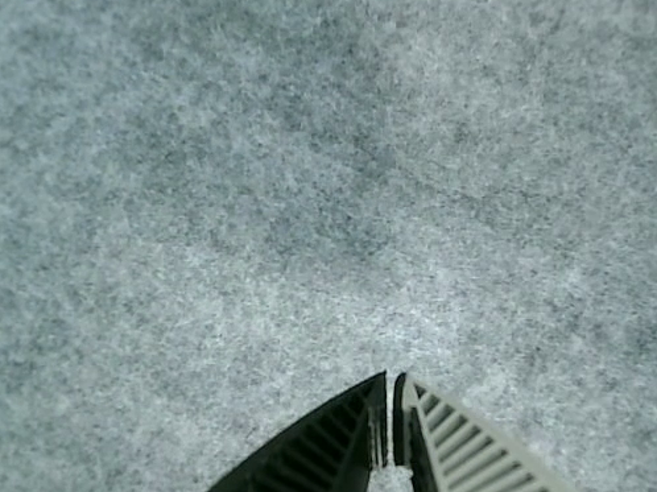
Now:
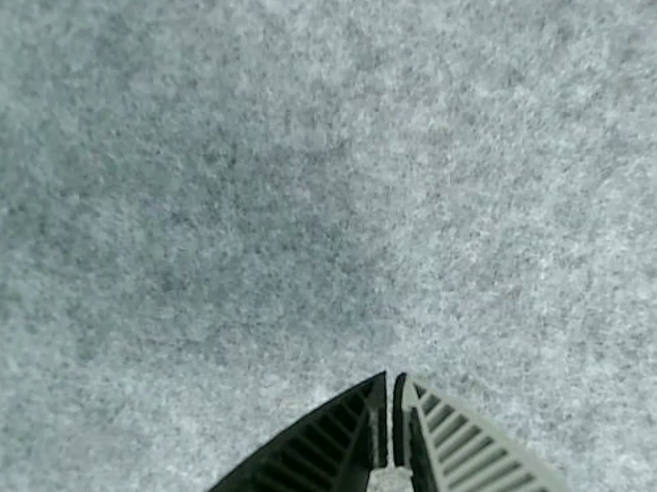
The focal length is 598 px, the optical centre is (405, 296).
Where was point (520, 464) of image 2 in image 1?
on the gripper
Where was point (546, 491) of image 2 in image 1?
on the gripper
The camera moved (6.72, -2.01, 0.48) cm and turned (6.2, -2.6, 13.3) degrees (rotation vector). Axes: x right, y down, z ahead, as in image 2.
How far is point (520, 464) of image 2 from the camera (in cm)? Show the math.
Match in image 1: it moves with the camera, so can't triangulate
Estimated depth ≈ 9.7 cm
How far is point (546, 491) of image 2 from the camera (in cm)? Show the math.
Match in image 1: it moves with the camera, so can't triangulate
Estimated depth ≈ 9.0 cm
